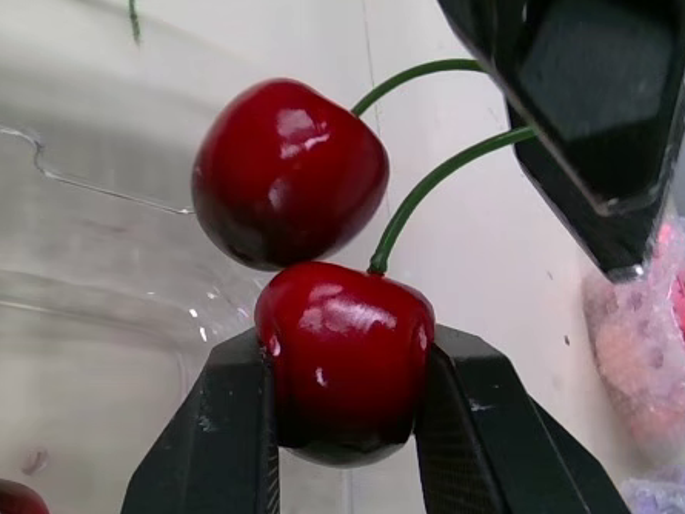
pixel (x=53, y=268)-pixel (x=439, y=367) closer to camera: Pixel (x=439, y=367).
depth of pixel (x=160, y=19): 28 cm.
distance camera to pixel (x=205, y=327): 25 cm.
3D distance between pixel (x=330, y=190) and pixel (x=160, y=19): 23 cm.
camera-to-pixel (x=60, y=85) distance: 24 cm.
straight-line distance pixel (x=53, y=268) to pixel (x=439, y=367): 18 cm.
depth reading for pixel (x=397, y=345): 8 cm.
pixel (x=330, y=190) distance from viewpoint: 9 cm.
